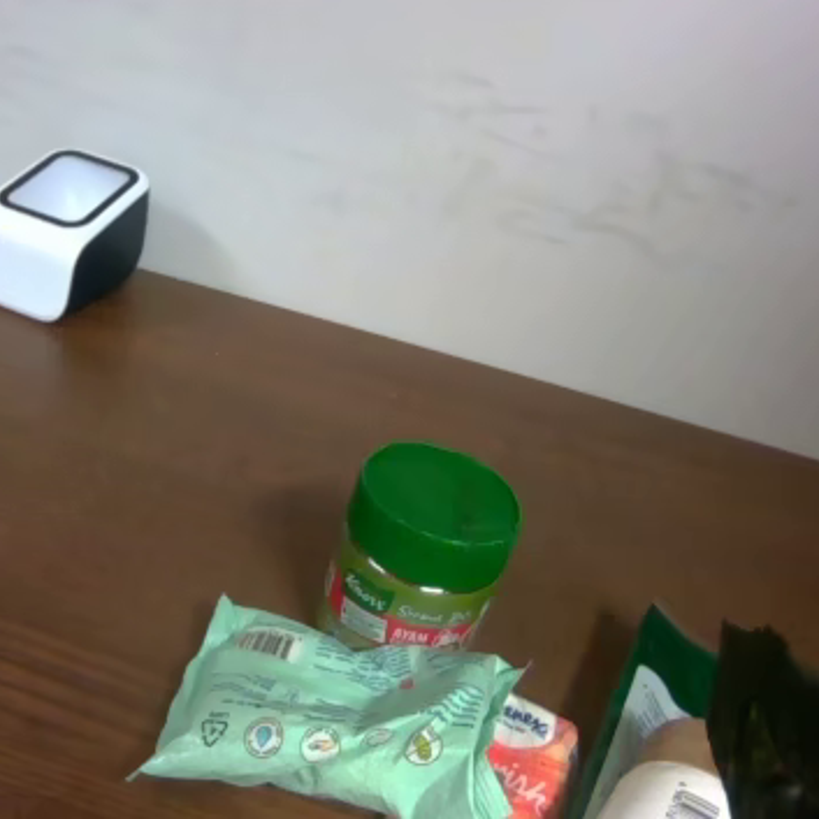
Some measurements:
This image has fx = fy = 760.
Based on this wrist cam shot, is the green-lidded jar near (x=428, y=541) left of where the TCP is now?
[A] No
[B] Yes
A
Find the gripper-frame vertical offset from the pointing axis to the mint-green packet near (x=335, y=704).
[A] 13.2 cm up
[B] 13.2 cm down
B
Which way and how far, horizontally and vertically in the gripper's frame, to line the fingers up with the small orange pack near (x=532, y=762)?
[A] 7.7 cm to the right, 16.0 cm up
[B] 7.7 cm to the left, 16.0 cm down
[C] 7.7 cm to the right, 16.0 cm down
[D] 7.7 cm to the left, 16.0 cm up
C
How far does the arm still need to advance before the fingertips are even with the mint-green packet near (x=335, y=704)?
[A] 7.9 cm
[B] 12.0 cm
B
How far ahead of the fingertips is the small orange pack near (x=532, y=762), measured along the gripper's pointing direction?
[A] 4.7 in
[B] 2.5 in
A
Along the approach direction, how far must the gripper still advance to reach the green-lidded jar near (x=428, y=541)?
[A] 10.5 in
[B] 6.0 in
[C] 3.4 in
B
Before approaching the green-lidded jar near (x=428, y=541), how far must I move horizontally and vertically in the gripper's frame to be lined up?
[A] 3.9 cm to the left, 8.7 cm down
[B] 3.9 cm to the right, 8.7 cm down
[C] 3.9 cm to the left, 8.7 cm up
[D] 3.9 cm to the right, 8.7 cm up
B
